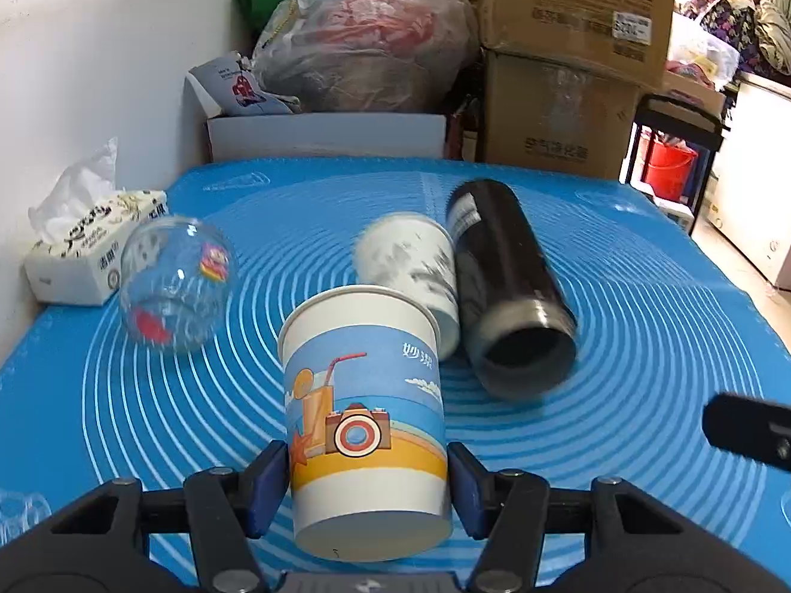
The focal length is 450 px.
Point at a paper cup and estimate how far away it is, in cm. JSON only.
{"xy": [357, 350], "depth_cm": 14.1}
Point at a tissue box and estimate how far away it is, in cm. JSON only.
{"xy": [78, 272], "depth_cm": 29.3}
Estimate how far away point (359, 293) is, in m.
0.15
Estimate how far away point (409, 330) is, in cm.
15.1
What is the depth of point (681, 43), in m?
0.53
